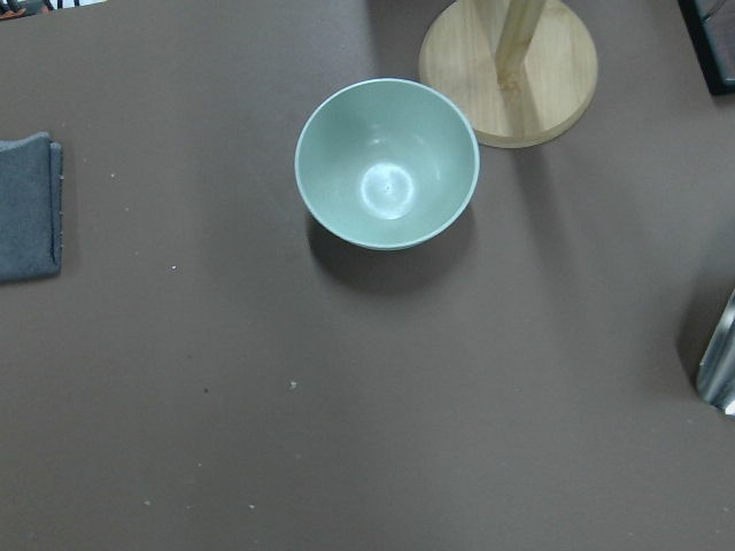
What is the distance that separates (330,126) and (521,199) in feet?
0.546

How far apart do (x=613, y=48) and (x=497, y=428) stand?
1.118ft

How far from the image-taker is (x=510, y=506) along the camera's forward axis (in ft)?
1.263

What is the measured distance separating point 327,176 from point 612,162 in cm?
23.6

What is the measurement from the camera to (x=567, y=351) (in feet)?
1.336

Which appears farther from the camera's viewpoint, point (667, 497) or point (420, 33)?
point (420, 33)

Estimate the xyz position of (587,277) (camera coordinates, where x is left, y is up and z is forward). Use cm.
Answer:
(-17.2, -0.3, 41.9)

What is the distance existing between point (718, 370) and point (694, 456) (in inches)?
2.59

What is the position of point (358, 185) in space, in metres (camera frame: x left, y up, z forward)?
(0.008, 0.073, 0.437)

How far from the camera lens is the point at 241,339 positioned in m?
0.422

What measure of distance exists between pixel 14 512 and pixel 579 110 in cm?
54.8

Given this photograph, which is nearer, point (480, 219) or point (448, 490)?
point (448, 490)

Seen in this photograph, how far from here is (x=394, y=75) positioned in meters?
0.468

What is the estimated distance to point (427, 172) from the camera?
436mm

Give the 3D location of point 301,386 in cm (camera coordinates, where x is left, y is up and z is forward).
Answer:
(5.2, -8.7, 41.2)

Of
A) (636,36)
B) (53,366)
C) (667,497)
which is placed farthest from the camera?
(636,36)

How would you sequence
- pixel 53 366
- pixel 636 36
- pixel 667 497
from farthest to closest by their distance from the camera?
pixel 636 36
pixel 53 366
pixel 667 497

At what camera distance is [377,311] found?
0.422 metres

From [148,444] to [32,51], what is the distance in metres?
0.378

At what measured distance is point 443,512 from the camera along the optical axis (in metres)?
0.386

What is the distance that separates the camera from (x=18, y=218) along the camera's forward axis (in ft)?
1.456

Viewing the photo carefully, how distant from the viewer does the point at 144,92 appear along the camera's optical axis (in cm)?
47.6

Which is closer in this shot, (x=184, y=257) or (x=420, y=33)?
(x=184, y=257)
